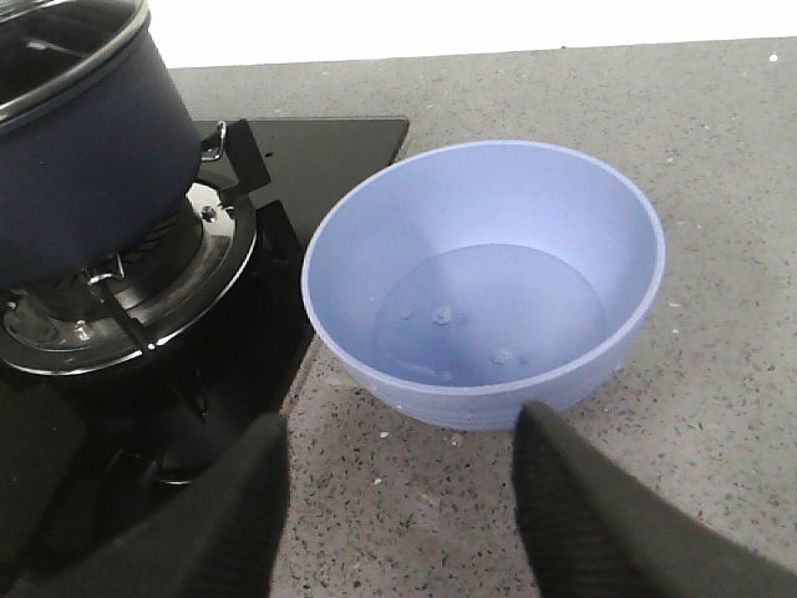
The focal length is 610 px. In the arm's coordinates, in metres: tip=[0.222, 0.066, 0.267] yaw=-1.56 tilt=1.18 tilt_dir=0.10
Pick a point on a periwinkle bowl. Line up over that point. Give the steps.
Periwinkle bowl: pixel (486, 280)
Spot straight below the gripper: below the image
Gap right in the image ≈ 0.021 m
Gap up in the image ≈ 0.165 m
Image right, in the arm's axes = (cos(yaw), sin(yaw)) = (cos(-1.56), sin(-1.56)) = (0.011, -1.000)
Image up, in the arm's axes = (-sin(yaw), cos(yaw)) = (1.000, 0.011)
Move = gap right × image right + gap up × image up = 0.021 × (0.011, -1.000) + 0.165 × (1.000, 0.011) = (0.165, -0.019) m
Target = tip + move = (0.222, 0.066) + (0.165, -0.019) = (0.387, 0.047) m
Length of the move = √(0.165² + (-0.019)²) = 0.166 m
Lined up already (within 0.02 m)? 0.166 ≥ 0.02, so no
